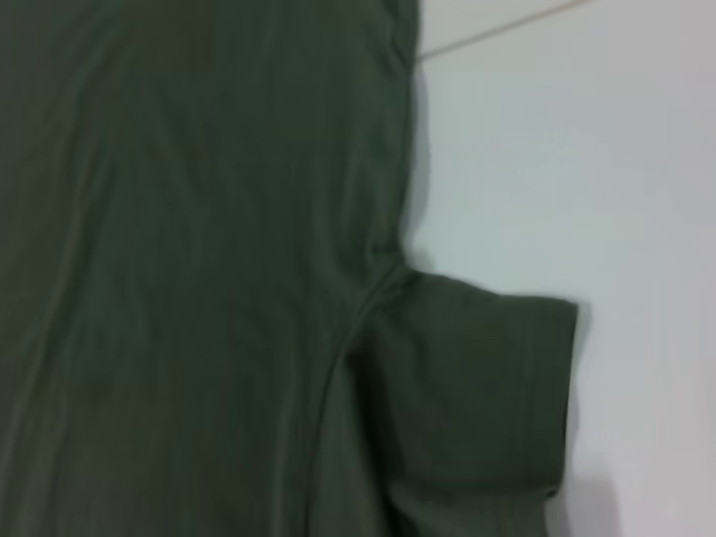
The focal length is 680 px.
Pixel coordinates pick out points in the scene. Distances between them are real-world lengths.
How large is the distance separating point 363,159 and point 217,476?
0.188 metres

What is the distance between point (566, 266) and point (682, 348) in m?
0.060

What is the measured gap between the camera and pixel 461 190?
35.0cm

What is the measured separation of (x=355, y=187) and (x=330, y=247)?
0.038 m

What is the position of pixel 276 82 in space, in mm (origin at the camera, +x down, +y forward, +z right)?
(-124, 449, -58)

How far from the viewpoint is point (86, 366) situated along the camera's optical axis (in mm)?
426

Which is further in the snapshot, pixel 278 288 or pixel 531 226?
pixel 278 288

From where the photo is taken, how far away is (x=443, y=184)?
0.357 metres

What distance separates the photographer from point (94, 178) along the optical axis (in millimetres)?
499

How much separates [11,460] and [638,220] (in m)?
0.386

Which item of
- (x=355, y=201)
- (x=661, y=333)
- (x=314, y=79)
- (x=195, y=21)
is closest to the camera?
(x=661, y=333)

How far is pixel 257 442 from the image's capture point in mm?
345

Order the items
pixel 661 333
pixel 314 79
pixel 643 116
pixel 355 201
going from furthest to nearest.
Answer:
1. pixel 314 79
2. pixel 355 201
3. pixel 643 116
4. pixel 661 333

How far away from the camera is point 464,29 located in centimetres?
39.3

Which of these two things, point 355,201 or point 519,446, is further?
point 355,201

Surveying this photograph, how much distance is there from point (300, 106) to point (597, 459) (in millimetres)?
274

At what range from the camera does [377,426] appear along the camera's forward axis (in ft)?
1.043

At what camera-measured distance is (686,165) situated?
0.301m

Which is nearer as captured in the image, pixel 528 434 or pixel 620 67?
pixel 528 434

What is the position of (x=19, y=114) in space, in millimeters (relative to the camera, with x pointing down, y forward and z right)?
(-133, 585, -295)

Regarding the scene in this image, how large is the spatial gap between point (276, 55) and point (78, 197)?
180 mm

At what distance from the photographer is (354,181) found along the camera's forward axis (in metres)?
0.383

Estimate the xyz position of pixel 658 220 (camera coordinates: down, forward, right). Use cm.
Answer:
(-2.1, 29.7, 12.7)
